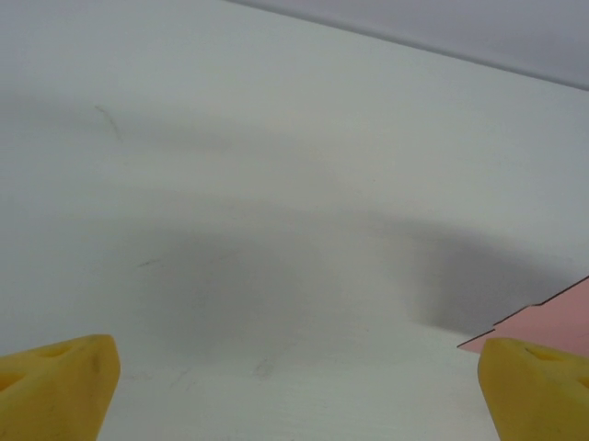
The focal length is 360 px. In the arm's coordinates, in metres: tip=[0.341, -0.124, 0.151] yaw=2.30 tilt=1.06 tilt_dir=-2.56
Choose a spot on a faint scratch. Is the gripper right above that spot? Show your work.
Faint scratch: pixel (109, 119)
Spot straight below the gripper: (238, 410)
Error right in the image ≈ -0.120 m
Error up in the image ≈ 0.201 m
Image right, in the arm's axes = (cos(yaw), sin(yaw)) = (cos(2.30), sin(2.30)) = (-0.666, 0.746)
Image up, in the arm's axes = (-sin(yaw), cos(yaw)) = (-0.746, -0.666)
Move = error right × image right + error up × image up = -0.120 × (-0.666, 0.746) + 0.201 × (-0.746, -0.666) = (-0.070, -0.223) m
Goal = tip + move = (0.341, -0.124) + (-0.070, -0.223) = (0.271, -0.347) m
Length of the move = √((-0.070)² + (-0.223)²) = 0.234 m
Lined up (within 0.02 m)? 0.234 ≥ 0.02, so no
